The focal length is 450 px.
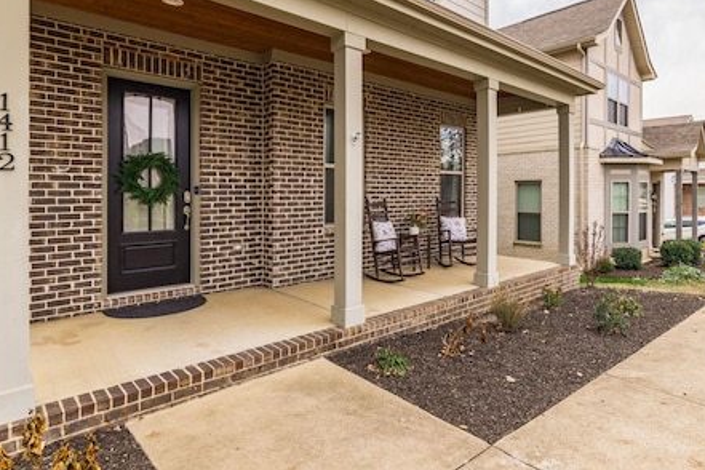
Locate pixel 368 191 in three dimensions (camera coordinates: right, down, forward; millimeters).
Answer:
(283, -682, 6807)

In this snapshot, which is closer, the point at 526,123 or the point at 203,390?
the point at 203,390

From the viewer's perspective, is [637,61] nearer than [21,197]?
No

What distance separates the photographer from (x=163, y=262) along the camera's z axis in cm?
545

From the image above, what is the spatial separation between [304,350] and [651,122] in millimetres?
28355

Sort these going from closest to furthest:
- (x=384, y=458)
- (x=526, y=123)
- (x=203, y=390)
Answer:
(x=384, y=458)
(x=203, y=390)
(x=526, y=123)

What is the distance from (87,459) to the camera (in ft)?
7.21

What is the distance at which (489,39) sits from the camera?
5020mm

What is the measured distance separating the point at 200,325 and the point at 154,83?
107 inches

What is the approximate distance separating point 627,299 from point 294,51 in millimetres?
5349

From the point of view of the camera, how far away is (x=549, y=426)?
2.90m

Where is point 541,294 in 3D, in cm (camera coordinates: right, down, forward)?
(280, 88, 635)

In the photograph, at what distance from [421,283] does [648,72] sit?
10.5m

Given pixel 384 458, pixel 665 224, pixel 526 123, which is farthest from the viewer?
pixel 665 224

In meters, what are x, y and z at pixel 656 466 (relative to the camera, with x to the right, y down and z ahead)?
(1.72, 1.30, 2.42)

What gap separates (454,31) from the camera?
4.66m

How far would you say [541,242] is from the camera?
998cm

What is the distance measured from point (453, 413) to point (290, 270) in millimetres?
3291

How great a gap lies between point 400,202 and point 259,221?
2.39 m

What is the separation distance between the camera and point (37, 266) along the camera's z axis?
4.66m

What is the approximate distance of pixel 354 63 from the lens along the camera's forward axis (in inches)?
161

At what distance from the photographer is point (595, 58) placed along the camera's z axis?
956 cm

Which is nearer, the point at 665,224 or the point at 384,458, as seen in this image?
the point at 384,458
